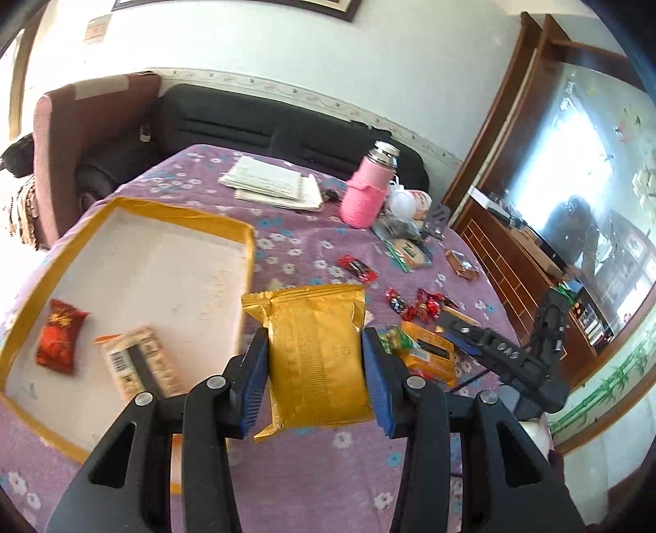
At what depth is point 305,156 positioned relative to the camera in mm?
1362

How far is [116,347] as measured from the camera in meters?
0.163

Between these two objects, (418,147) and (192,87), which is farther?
(418,147)

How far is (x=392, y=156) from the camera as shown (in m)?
0.435

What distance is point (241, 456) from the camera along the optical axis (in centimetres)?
16.0

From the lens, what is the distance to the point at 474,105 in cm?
133.9

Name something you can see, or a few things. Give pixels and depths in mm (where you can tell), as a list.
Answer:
- red snack packet [60, 336]
- yellow-rimmed cardboard tray [247, 263]: 281 mm
- clear-wrapped cracker pack [137, 365]

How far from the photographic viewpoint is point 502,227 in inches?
40.25

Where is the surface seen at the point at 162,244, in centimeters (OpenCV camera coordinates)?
(-20.6, -3.3, 29.7)

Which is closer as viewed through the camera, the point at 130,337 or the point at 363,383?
the point at 363,383

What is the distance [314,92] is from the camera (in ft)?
4.442

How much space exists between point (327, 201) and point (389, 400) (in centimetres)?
53.7

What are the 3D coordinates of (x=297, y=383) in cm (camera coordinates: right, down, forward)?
(-0.8, 4.9, 10.1)

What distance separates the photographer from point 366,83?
131.7 centimetres

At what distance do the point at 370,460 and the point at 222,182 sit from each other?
20.27 inches

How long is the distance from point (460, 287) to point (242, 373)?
1.762 feet

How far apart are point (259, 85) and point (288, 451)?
178.7 cm

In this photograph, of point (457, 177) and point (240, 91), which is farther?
point (457, 177)
